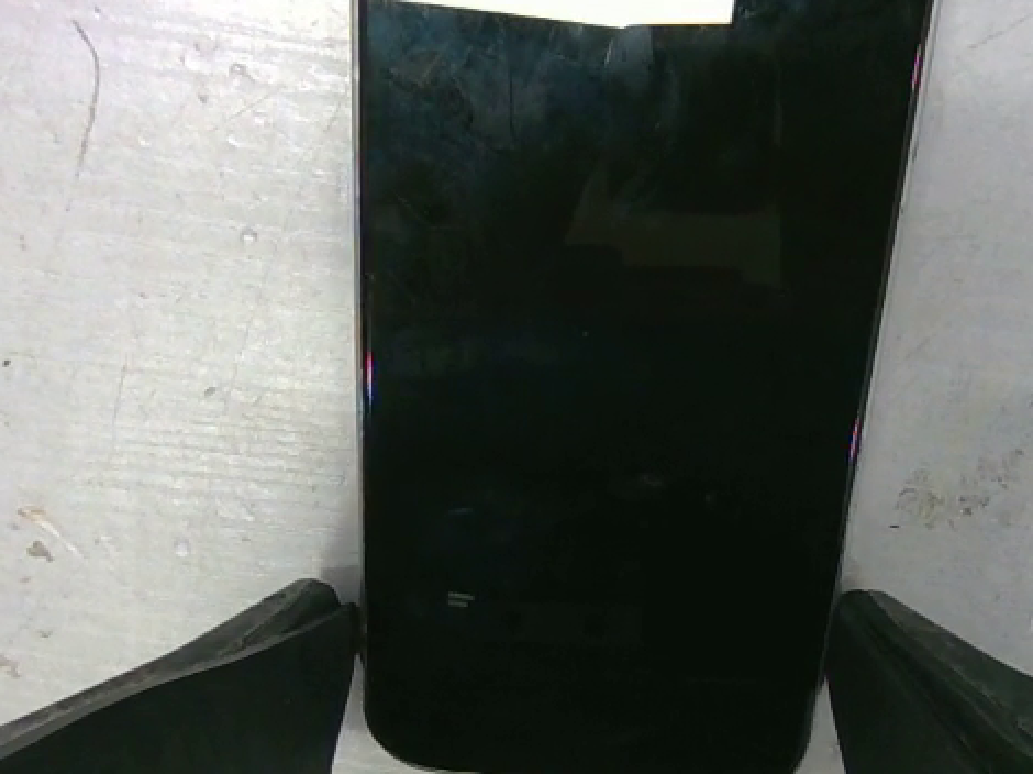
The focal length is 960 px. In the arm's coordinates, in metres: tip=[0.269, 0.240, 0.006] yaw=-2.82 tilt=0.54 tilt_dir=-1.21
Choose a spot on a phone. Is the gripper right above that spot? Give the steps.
Phone: at (640, 111)
Going straight down, the gripper lands at: (584, 598)
Gap right in the picture ≈ 0.008 m
Gap up in the picture ≈ 0.071 m
Picture right, in the arm's axes = (cos(yaw), sin(yaw)) = (cos(-2.82), sin(-2.82)) = (-0.949, -0.316)
Picture up, in the arm's axes = (-sin(yaw), cos(yaw)) = (0.316, -0.949)
Move = gap right * picture right + gap up * picture up = 0.008 * (-0.949, -0.316) + 0.071 * (0.316, -0.949) = (0.015, -0.070) m
Target = tip + move = (0.269, 0.240) + (0.015, -0.070) = (0.284, 0.170) m
Distance to move = sqrt(0.015^2 + (-0.070)^2) = 0.072 m
Lined up (within 0.02 m)? 0.072 >= 0.02, so no
